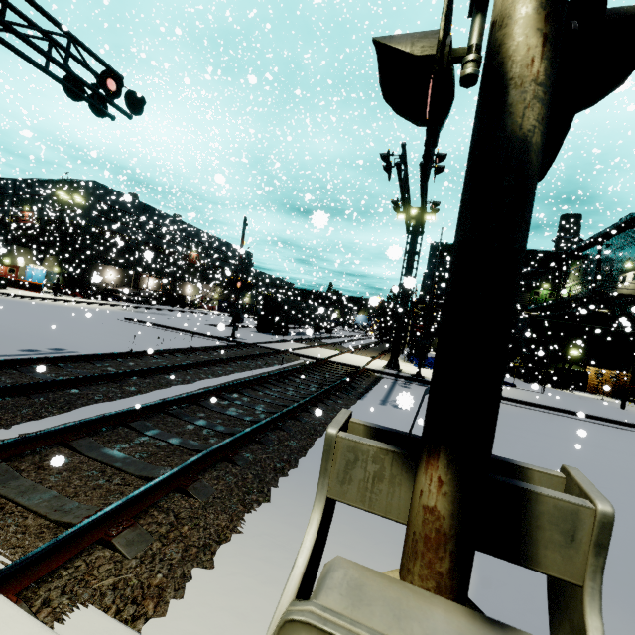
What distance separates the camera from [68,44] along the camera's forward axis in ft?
28.2

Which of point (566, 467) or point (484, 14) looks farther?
point (484, 14)

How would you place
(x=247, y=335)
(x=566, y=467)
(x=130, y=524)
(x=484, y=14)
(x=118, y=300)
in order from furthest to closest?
(x=118, y=300), (x=247, y=335), (x=130, y=524), (x=484, y=14), (x=566, y=467)

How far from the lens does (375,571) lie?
81cm

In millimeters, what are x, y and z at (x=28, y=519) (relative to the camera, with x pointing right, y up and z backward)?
(-2904, -2027, -3188)

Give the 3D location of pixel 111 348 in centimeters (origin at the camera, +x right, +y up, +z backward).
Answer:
(-802, -122, -1238)

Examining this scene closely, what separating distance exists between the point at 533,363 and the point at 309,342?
16.9 m

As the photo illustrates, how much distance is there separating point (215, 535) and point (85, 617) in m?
1.27

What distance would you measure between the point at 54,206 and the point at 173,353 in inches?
1840

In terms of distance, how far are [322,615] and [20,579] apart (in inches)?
126

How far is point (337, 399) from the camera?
996 centimetres

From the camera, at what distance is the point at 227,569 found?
3076mm

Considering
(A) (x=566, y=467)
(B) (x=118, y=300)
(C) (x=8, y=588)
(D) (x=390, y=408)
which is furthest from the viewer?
(B) (x=118, y=300)

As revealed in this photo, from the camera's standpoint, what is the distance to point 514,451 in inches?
313

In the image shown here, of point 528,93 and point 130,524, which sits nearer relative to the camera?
point 528,93

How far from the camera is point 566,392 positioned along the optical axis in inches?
859

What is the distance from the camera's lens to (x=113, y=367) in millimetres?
9406

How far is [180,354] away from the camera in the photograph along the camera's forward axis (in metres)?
12.9

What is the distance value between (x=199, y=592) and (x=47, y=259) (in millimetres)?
55385

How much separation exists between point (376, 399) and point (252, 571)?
8523 mm

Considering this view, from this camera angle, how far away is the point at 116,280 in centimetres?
4644

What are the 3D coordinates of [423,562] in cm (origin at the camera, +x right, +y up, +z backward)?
(27, -64, -82)

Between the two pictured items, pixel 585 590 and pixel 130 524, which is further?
pixel 130 524
